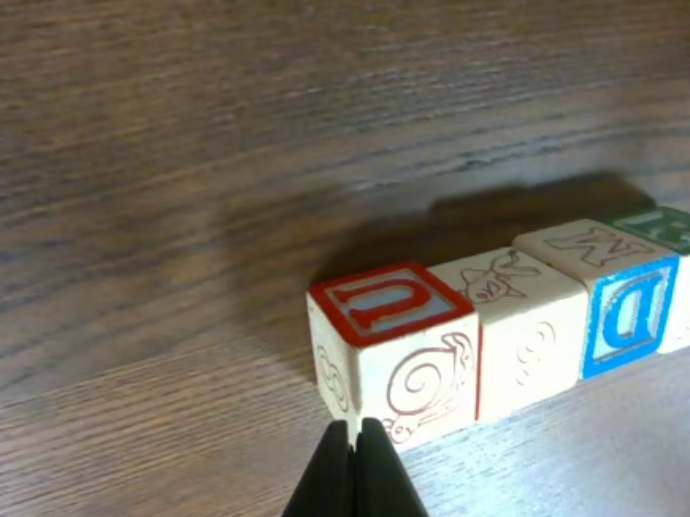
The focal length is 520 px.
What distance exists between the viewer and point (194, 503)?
13.4cm

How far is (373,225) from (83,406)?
7.7 cm

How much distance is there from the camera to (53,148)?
0.094 meters

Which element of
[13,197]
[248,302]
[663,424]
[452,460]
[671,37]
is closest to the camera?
[13,197]

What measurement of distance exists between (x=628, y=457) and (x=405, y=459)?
11.6 cm

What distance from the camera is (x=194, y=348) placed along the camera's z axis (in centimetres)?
11.8

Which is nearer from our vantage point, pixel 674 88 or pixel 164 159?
pixel 164 159

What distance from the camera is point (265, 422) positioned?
133 millimetres

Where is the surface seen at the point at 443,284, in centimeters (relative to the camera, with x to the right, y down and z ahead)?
(2.3, 0.6, 11.9)

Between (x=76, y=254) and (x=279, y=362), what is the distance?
0.052 metres

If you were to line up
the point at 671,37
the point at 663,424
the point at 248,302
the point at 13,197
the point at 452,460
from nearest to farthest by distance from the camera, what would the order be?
the point at 13,197
the point at 248,302
the point at 671,37
the point at 452,460
the point at 663,424

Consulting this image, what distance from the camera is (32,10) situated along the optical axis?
86 millimetres

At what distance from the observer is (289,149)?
0.111 m

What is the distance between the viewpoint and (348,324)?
10.8cm

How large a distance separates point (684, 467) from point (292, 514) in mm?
247

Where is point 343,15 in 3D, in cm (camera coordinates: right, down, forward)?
(0.0, -5.0, 10.5)

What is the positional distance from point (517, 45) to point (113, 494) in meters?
0.145

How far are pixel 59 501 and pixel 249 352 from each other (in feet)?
0.181

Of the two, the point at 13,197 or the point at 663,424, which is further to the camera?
the point at 663,424

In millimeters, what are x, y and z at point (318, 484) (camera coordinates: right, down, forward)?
(-4, 31, 70)

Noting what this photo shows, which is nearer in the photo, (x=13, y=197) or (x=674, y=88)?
(x=13, y=197)

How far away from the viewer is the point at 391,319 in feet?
0.354

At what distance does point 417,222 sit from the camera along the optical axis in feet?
0.425
